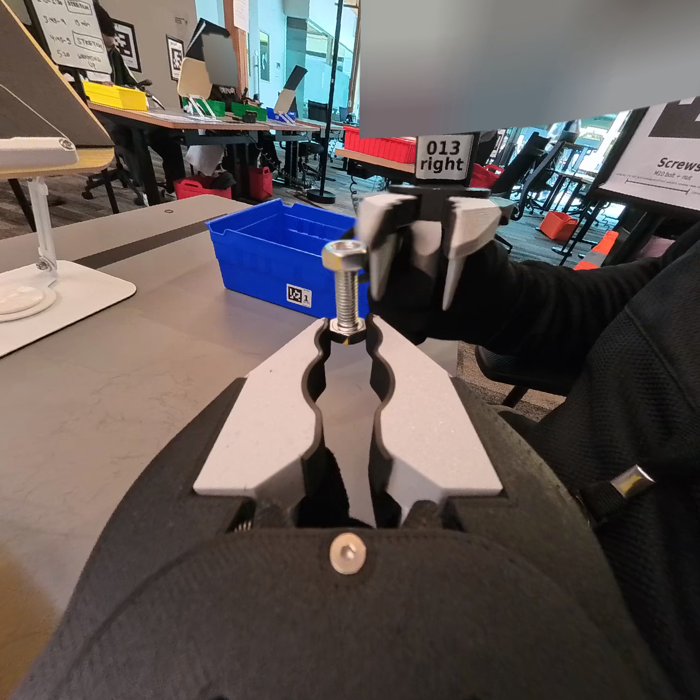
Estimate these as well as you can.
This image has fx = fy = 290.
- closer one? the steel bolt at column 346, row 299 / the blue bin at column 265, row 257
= steel bolt
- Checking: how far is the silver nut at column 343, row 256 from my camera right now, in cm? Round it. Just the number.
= 11
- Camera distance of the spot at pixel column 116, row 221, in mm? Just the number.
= 612
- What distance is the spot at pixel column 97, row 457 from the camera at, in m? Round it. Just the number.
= 0.24
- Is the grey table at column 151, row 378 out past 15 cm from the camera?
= yes
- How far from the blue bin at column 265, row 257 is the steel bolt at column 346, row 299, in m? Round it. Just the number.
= 0.33
